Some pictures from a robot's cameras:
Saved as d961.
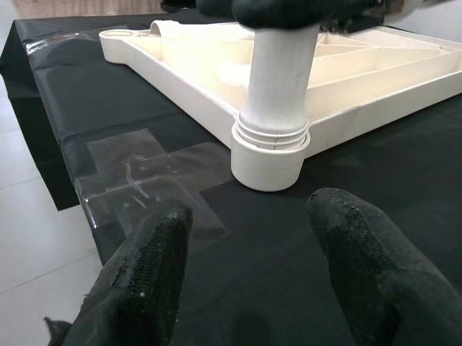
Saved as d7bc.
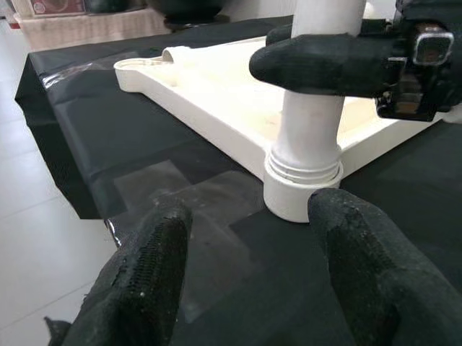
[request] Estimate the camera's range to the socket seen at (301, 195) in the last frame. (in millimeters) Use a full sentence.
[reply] The depth of the socket seen at (301, 195) in the last frame is 198 mm.
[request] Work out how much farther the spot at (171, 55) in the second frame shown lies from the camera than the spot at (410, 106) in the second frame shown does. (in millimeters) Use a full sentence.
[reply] Taking the spot at (410, 106) in the second frame shown as the reference, the spot at (171, 55) in the second frame shown is farther away by 278 mm.
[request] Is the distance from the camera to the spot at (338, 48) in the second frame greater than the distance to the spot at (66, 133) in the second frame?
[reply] No.
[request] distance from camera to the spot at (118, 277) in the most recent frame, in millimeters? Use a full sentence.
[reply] In camera coordinates, the spot at (118, 277) in the most recent frame has a depth of 64 mm.
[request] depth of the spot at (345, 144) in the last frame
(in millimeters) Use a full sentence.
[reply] Along the camera's viewing axis, the spot at (345, 144) in the last frame is 225 mm out.
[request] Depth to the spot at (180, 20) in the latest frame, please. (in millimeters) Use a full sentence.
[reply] The spot at (180, 20) in the latest frame is at a depth of 961 mm.
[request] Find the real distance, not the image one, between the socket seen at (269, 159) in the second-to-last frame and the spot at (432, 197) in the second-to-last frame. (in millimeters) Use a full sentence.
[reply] The socket seen at (269, 159) in the second-to-last frame and the spot at (432, 197) in the second-to-last frame sit about 132 mm from each other.
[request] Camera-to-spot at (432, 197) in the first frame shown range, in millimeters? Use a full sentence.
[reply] The spot at (432, 197) in the first frame shown has a depth from the camera of 222 mm.
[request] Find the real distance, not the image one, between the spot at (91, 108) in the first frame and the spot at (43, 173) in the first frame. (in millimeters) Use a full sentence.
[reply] The straight-line distance between the spot at (91, 108) in the first frame and the spot at (43, 173) in the first frame is 623 mm.
